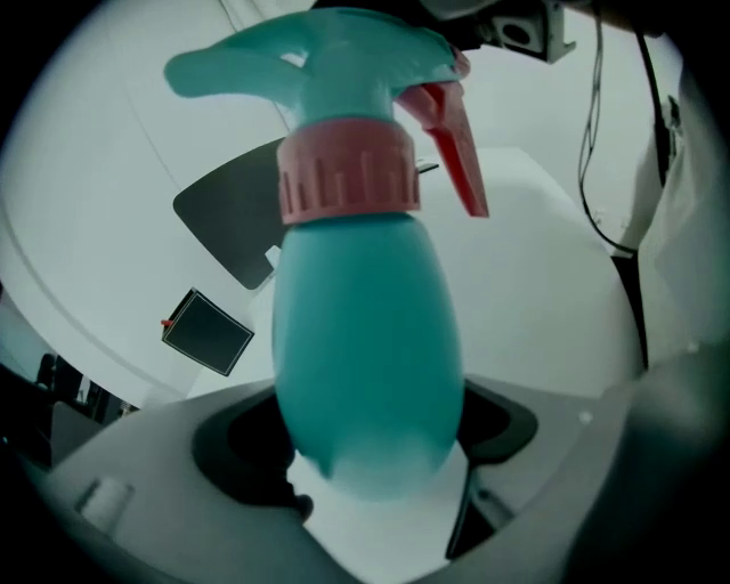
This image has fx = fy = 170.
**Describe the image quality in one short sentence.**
The image has strong fisheye distortion with dark corners and a slightly soft look.

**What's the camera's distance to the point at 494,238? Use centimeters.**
The depth is 20.1 centimetres.

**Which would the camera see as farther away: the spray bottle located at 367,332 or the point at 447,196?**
the point at 447,196

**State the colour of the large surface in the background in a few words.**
Mostly white or pale grey.

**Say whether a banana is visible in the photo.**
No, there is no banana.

